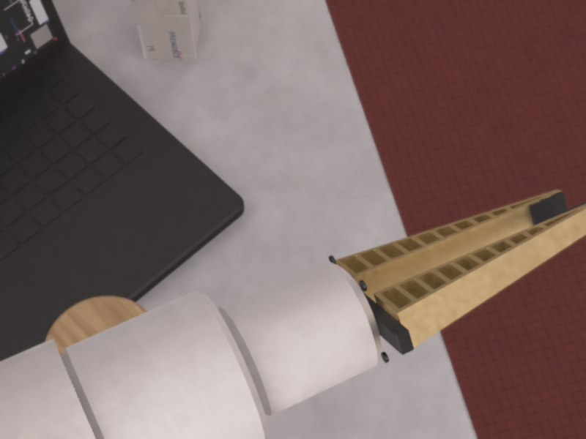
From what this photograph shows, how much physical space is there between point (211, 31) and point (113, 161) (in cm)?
14.9

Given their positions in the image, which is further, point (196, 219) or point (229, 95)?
point (229, 95)

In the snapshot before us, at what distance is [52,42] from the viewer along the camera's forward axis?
876mm

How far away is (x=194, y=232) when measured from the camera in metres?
0.798

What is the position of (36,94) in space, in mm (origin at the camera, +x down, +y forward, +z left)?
(-95, 861, 196)

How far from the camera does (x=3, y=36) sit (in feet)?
2.762

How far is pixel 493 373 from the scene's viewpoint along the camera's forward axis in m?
1.453

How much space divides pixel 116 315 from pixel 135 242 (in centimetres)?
15.3

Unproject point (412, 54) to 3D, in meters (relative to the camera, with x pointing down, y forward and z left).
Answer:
(-0.252, 1.717, -0.181)

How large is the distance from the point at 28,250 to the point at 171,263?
0.102 meters

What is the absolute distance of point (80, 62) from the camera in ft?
2.876

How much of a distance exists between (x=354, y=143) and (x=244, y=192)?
9.3 cm

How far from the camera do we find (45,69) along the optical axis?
2.868 feet

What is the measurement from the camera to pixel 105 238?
797mm

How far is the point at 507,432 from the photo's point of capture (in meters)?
1.413

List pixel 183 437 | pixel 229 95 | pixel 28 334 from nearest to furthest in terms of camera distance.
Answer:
1. pixel 183 437
2. pixel 28 334
3. pixel 229 95

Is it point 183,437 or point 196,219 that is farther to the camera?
point 196,219

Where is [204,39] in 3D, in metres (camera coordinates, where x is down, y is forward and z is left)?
(-0.144, 0.901, 0.071)

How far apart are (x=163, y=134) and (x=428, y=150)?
84.1 cm

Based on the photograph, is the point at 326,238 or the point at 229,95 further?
the point at 229,95

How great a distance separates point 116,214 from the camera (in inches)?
31.75

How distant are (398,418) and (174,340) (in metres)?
0.324

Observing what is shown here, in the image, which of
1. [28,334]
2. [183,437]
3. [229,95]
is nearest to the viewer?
[183,437]
